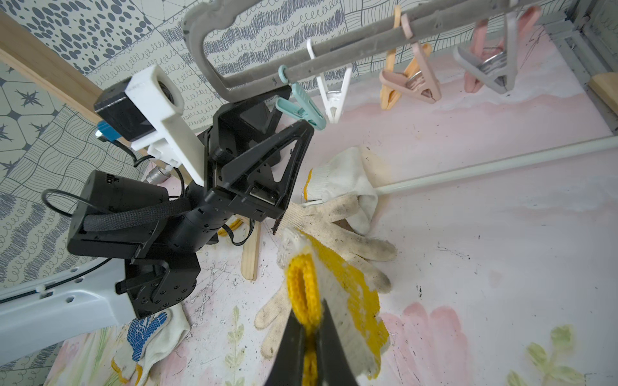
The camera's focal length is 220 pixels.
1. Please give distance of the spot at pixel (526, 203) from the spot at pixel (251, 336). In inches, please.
About 17.5 inches
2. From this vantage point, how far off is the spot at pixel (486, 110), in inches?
About 14.2 inches
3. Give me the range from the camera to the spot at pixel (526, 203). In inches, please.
About 11.2 inches
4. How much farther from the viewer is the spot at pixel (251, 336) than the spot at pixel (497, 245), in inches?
About 3.3 inches
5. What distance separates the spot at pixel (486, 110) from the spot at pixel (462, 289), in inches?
About 10.8 inches
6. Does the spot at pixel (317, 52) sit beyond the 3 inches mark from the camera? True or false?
True
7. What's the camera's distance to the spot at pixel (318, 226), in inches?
About 14.1 inches
